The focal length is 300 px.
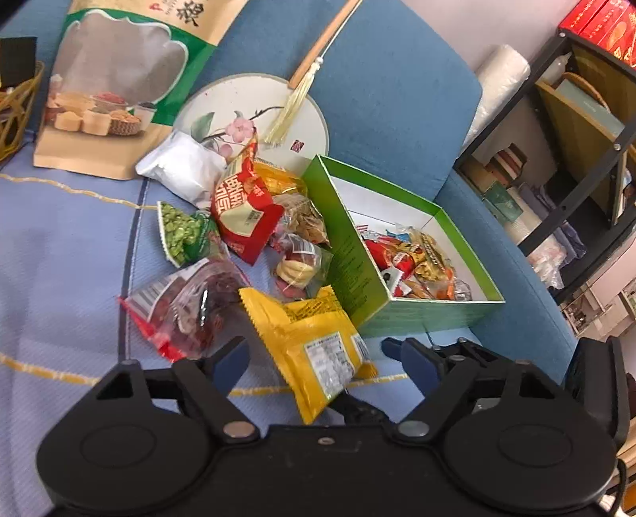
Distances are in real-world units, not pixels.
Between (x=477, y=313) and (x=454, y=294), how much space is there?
0.045m

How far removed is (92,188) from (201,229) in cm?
12.0

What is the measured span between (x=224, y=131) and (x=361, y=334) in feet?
0.870

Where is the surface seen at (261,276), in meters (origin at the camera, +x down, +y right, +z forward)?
(0.002, -0.059, 0.260)

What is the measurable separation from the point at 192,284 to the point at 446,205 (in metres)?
0.468

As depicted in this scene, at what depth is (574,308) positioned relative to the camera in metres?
1.642

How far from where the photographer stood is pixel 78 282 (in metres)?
0.145

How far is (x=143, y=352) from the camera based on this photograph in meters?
0.152

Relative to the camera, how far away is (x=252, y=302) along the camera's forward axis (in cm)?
17.9

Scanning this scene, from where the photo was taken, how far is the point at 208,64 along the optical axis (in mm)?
235

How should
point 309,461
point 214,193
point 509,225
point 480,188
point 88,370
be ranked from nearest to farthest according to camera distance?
1. point 309,461
2. point 88,370
3. point 214,193
4. point 480,188
5. point 509,225

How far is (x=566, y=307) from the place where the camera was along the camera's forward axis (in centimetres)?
165.7

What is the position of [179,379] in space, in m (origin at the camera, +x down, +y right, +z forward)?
(0.033, -0.046, 0.079)

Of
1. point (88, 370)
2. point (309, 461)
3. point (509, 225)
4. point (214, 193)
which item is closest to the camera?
point (309, 461)

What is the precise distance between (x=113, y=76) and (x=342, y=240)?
26.8 cm

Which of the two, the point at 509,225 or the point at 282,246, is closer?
the point at 282,246

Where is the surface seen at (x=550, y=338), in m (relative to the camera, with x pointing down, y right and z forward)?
(0.095, 0.326, 0.333)

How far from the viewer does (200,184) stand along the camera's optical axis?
0.248 metres

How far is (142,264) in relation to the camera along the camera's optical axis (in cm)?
18.8

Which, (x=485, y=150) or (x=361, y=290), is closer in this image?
(x=361, y=290)

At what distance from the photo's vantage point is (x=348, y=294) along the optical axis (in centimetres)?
27.1

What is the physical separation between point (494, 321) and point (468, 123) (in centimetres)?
35.7

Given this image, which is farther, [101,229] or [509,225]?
[509,225]
